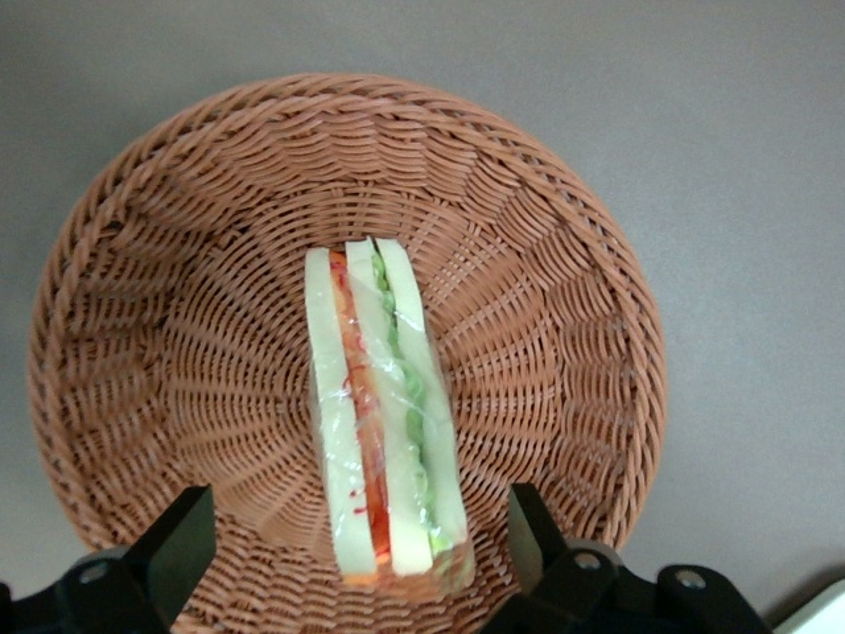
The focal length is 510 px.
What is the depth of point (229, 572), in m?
0.278
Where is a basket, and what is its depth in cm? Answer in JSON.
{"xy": [168, 346], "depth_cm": 27.1}
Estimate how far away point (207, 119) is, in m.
0.209
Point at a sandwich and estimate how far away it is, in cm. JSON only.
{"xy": [383, 415], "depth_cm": 18.3}
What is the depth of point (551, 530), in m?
0.121
